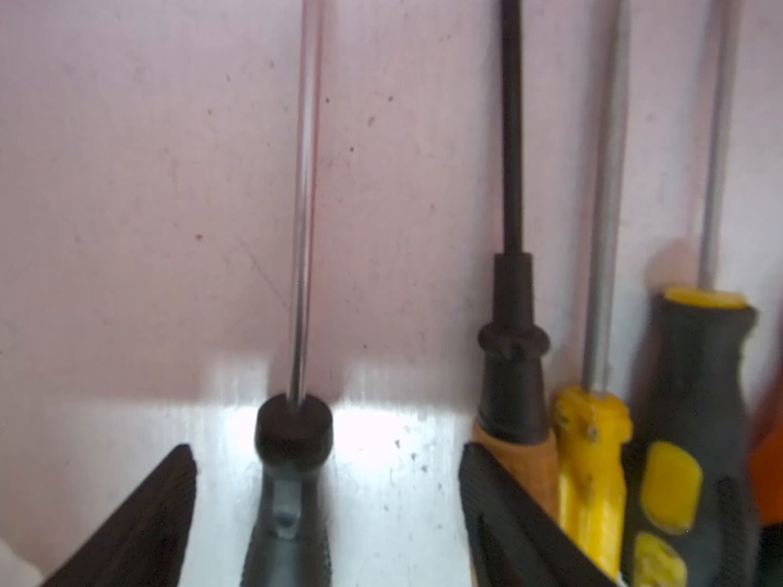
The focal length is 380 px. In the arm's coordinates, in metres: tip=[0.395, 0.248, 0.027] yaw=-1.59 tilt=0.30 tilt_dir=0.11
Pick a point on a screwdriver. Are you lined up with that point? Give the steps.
Screwdriver: pixel (293, 429)
Spot straight below the gripper: (341, 429)
Offset right in the image ≈ -0.011 m
Offset up in the image ≈ 0.011 m
Image right, in the arm's axes = (cos(yaw), sin(yaw)) = (cos(-1.59), sin(-1.59)) = (-0.019, -1.000)
Image up, in the arm's axes = (-sin(yaw), cos(yaw)) = (1.000, -0.019)
Move = offset right × image right + offset up × image up = -0.011 × (-0.019, -1.000) + 0.011 × (1.000, -0.019) = (0.011, 0.011) m
Goal = tip + move = (0.395, 0.248) + (0.011, 0.011) = (0.406, 0.259) m
Length of the move = √(0.011² + 0.011²) = 0.016 m
Lined up (within 0.02 m)? 0.016 < 0.02, so yes
